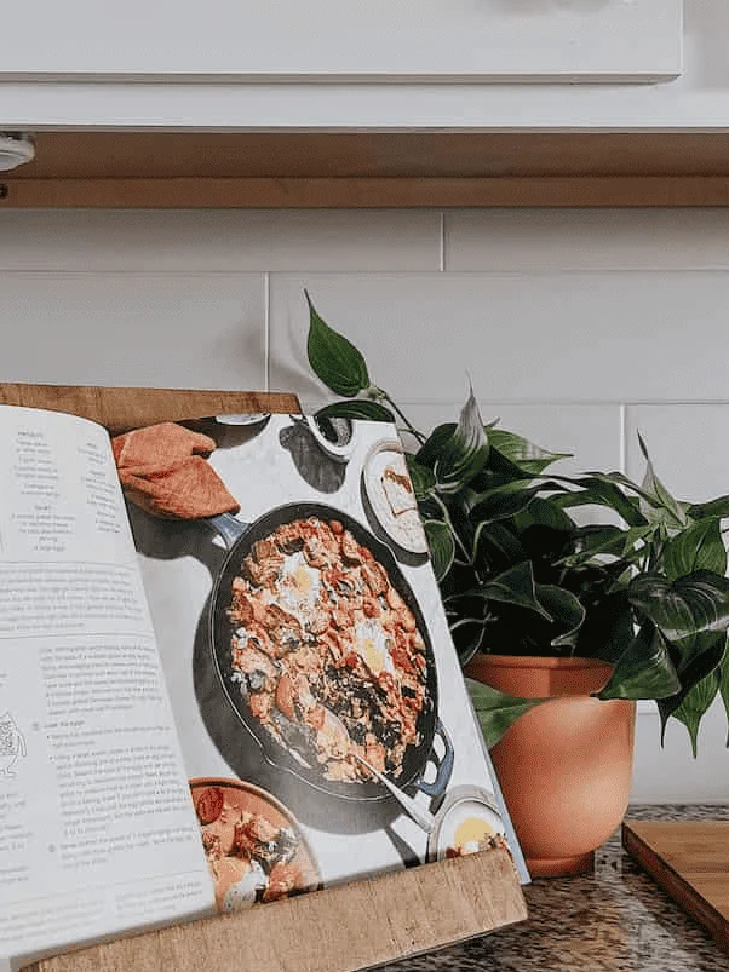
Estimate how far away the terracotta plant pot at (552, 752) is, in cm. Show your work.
Edges: (527, 657), (582, 871)
Real size ≈ 15.7 cm
Size in pixels = √((582 − 527)² + (871 − 657)²) = 221 px
Focal length ≈ 1430 px
Depth = focal length × real size ÷ size in pixels = 1430 × 15.7 ÷ 221 = 101.6 cm
